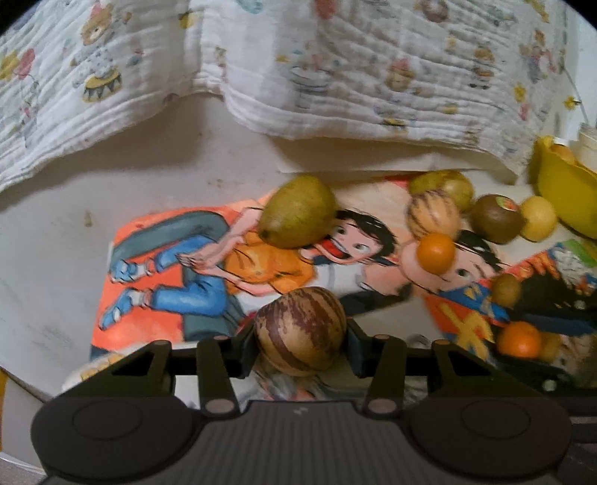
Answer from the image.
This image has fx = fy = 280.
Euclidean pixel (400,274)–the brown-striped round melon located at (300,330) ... 12.6 centimeters
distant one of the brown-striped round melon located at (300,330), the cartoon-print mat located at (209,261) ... The cartoon-print mat
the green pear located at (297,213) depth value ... 20.6 centimeters
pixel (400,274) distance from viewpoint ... 21.4 centimeters
